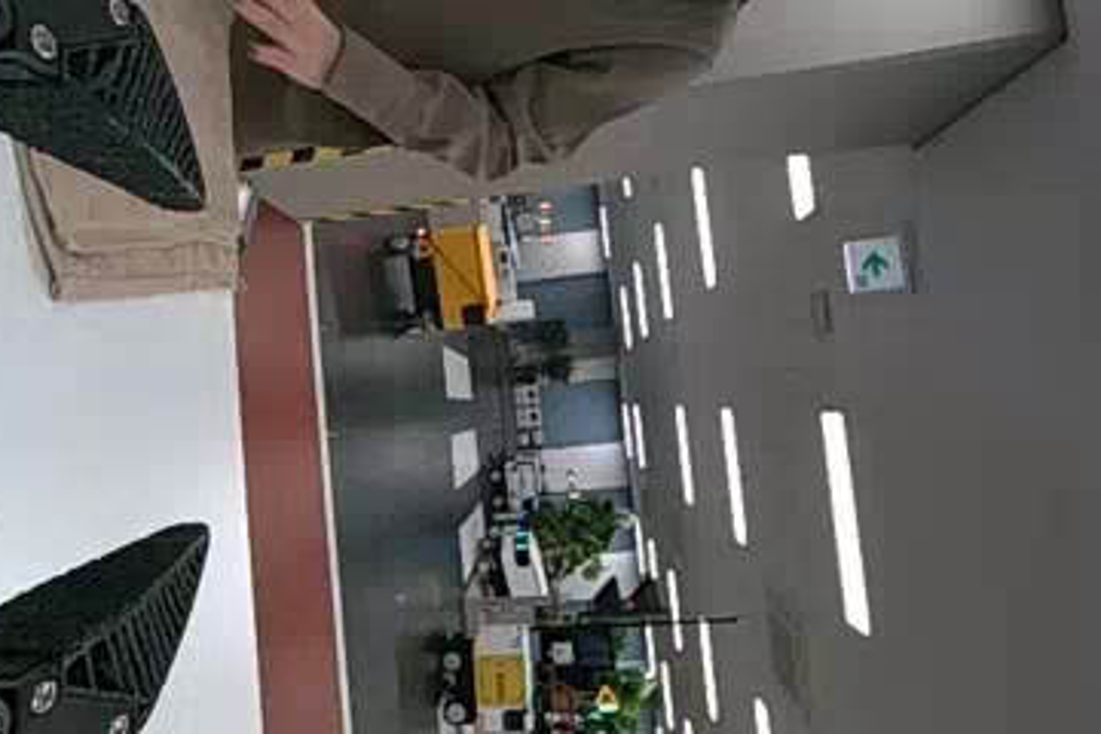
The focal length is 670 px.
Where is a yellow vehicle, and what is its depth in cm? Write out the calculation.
Location: (438, 267)
Edge pixels: (436, 234), (448, 328)
Size in the image = sqrt((448 - 436)^2 + (328 - 234)^2) = 95 px
Real size ≈ 68.7 cm
Distance from the camera = focal length * real size / size in the image = 670 * 68.7 / 95 = 484.5 cm
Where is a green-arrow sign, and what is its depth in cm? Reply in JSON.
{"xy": [876, 264], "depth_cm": 284.7}
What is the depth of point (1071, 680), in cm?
219.2
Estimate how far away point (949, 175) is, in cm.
253.9
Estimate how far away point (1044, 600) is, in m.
2.27
